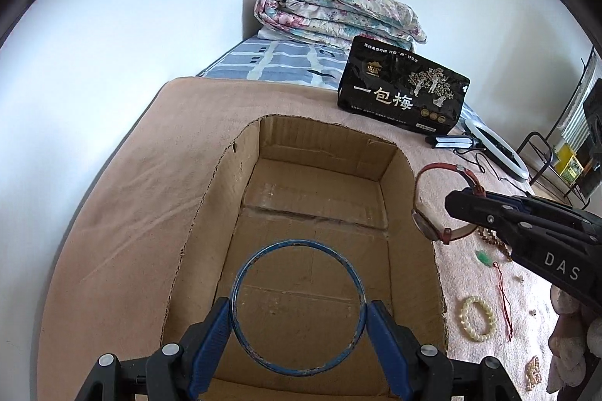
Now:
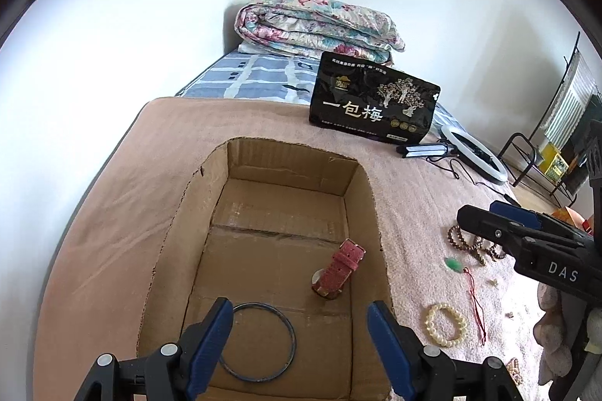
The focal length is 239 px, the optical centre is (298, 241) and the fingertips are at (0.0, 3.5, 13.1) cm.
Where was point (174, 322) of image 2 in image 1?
[201, 311]
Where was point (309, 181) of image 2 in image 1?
[346, 164]
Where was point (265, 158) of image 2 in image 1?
[300, 137]
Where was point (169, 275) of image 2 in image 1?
[195, 259]
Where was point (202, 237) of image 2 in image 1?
[233, 218]
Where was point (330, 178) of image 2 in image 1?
[368, 162]
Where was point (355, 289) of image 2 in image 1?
[397, 278]
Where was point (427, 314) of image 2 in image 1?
[462, 307]
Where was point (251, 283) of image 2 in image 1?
[287, 269]
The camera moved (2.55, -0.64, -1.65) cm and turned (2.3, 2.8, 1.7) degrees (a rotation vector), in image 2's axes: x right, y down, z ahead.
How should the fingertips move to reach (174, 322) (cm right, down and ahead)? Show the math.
Match in image 1: (201, 311)
Lens distortion: too large to triangulate
Depth by eye ≈ 16.9 cm
Right of the camera ≈ -10.2 cm
Down from the camera ≈ 6.7 cm
From the fingertips = (right, down, depth) - fingertips = (-10.2, 6.7, 16.9) - (0.0, 3.5, 13.1) = (-10.2, 3.2, 3.8) cm
Between the fingers? no
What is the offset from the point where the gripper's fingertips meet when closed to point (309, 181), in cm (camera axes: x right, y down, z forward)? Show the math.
Match in image 1: (346, 164)
Lens distortion: too large to triangulate
Depth by eye ≈ 29.1 cm
Right of the camera ≈ 1.5 cm
Down from the camera ≈ -7.4 cm
From the fingertips = (right, down, depth) - fingertips = (1.5, -7.4, 29.1) - (0.0, 3.5, 13.1) = (1.5, -10.9, 16.0) cm
Between the fingers? no
